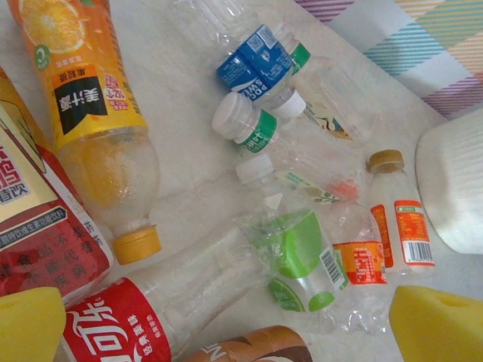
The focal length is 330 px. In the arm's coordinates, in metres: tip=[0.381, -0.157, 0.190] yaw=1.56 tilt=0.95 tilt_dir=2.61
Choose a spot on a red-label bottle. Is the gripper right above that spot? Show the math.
Red-label bottle: pixel (120, 338)
Spot straight below the gripper: (106, 298)
Gap right in the picture ≈ 0.006 m
Gap up in the picture ≈ -0.020 m
Picture right, in the arm's axes = (cos(yaw), sin(yaw)) = (cos(1.56), sin(1.56)) = (0.011, 1.000)
Picture up, in the arm's axes = (-sin(yaw), cos(yaw)) = (-1.000, 0.011)
Move = gap right · picture right + gap up · picture up = 0.006 · (0.011, 1.000) + (-0.020) · (-1.000, 0.011) = (0.020, 0.006) m
New position = tip + move = (0.381, -0.157) + (0.020, 0.006) = (0.401, -0.151) m
Distance to move = √(0.020² + 0.006²) = 0.021 m
Lined up (within 0.02 m)? 0.021 ≥ 0.02, so no
